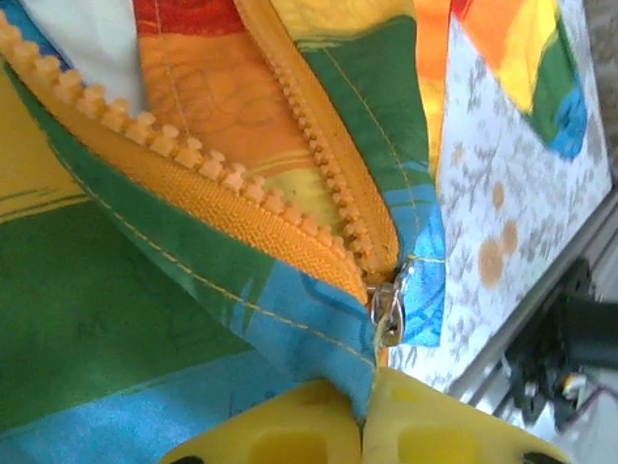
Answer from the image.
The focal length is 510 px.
<question>The spot at pixel 511,116 is how far from the camera in m? Answer in a sentence.</question>
<answer>The distance between the camera and the spot at pixel 511,116 comes out to 0.419 m.</answer>
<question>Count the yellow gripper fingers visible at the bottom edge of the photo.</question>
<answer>Two fingers</answer>
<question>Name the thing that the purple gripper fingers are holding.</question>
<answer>The fingers are yellow, holding the zippered fabric.</answer>
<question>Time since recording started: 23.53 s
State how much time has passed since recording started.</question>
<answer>23.53 s have passed since recording started.</answer>
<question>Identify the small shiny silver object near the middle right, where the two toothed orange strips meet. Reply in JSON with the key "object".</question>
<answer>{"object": "zipper slider"}</answer>
<question>From the spot at pixel 511,116, how far is the zipper slider at 386,306 in m? Answer in a sentence.</question>
<answer>The spot at pixel 511,116 and the zipper slider at 386,306 are 0.372 m apart.</answer>
<question>The spot at pixel 510,222 and the zipper slider at 386,306: which of them is farther from the lens? Answer in a sentence.</question>
<answer>Of the spot at pixel 510,222 and the zipper slider at 386,306, the more distant from the viewpoint is the spot at pixel 510,222.</answer>
